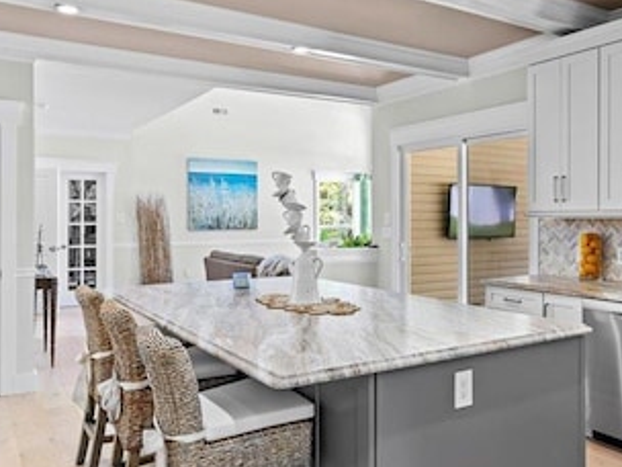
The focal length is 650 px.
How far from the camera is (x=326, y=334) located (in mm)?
2331

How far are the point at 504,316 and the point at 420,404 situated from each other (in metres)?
0.78

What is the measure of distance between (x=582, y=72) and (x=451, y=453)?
8.98 feet

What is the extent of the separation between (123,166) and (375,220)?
4.41 metres

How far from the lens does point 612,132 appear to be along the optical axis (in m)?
3.68

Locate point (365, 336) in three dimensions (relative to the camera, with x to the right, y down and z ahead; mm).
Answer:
(198, 363, 2272)

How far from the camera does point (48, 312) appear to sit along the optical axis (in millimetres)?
6902

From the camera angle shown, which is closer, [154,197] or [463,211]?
[463,211]

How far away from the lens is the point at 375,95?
6.64 metres

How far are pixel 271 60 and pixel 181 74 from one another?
75 centimetres

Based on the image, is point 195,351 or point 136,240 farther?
point 136,240

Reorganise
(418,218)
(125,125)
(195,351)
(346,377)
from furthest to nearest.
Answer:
(125,125) > (418,218) > (195,351) > (346,377)

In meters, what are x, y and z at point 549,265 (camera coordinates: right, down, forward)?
(1.75, 0.23, 4.57)

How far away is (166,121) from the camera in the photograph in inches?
382

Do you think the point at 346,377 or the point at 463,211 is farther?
the point at 463,211

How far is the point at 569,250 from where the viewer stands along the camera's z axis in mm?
4404

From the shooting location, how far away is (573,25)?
3.96 meters

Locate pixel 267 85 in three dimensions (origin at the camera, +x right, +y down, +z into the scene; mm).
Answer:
(-368, -1336, 5964)

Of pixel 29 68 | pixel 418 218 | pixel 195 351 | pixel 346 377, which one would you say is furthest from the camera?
pixel 418 218

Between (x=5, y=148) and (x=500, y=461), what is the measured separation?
13.8 feet

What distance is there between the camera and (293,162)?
10.1m

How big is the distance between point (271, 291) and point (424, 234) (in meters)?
3.02

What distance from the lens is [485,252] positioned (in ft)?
18.7
